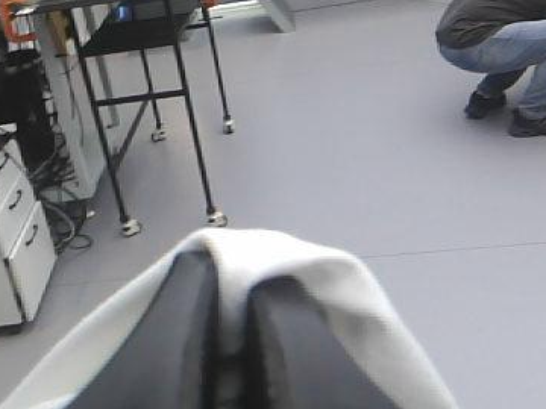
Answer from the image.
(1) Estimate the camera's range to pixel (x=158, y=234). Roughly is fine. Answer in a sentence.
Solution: Pixel (x=158, y=234) has a depth from the camera of 291 centimetres.
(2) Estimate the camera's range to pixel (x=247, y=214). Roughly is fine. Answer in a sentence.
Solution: Pixel (x=247, y=214) has a depth from the camera of 295 centimetres.
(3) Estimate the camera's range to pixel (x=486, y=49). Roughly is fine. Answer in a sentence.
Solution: Pixel (x=486, y=49) has a depth from the camera of 290 centimetres.
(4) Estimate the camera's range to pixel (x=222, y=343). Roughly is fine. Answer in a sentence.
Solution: Pixel (x=222, y=343) has a depth from the camera of 11 centimetres.
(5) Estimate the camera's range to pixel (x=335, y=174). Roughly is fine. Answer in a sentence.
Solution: Pixel (x=335, y=174) has a depth from the camera of 314 centimetres.
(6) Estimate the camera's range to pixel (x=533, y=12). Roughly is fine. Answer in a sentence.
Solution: Pixel (x=533, y=12) has a depth from the camera of 284 centimetres.
